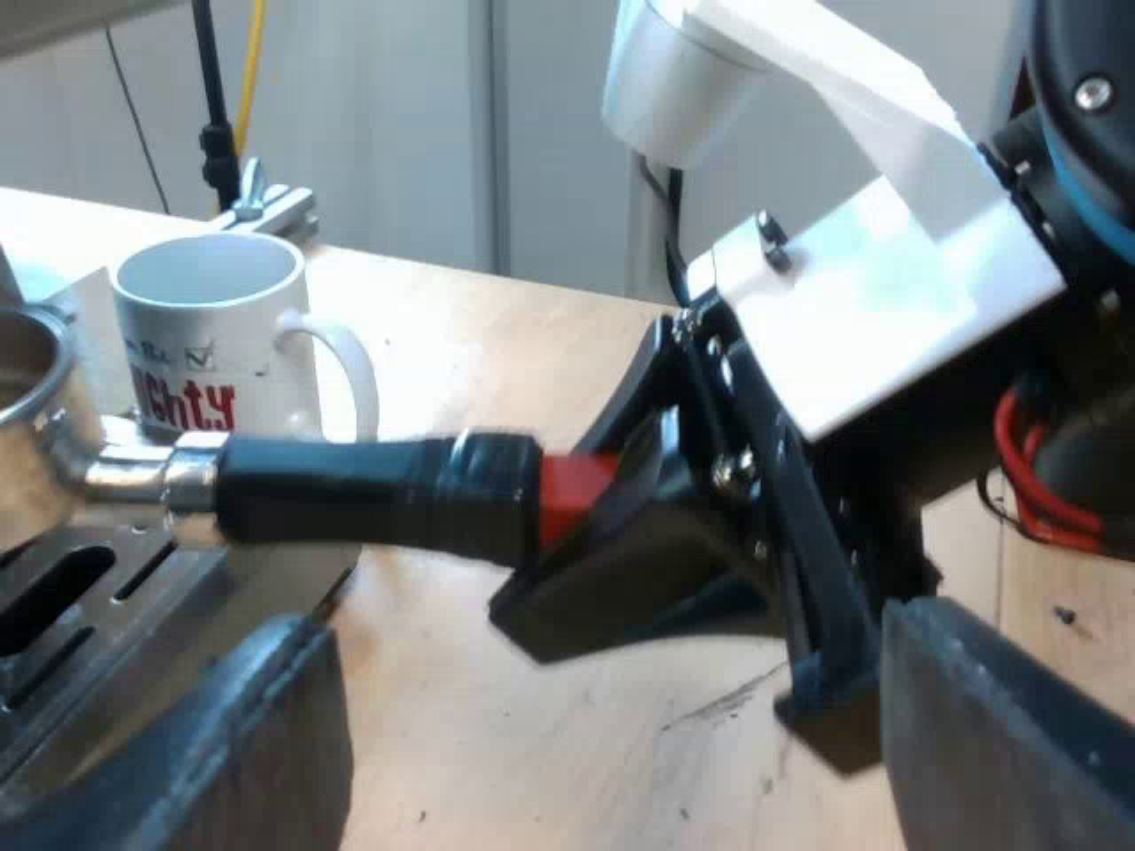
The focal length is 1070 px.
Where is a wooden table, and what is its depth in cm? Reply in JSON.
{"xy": [531, 745], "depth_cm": 37.8}
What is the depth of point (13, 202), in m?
0.77
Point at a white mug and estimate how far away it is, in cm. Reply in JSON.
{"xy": [213, 337], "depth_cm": 44.8}
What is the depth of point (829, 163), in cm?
121.6
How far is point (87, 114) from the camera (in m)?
1.27
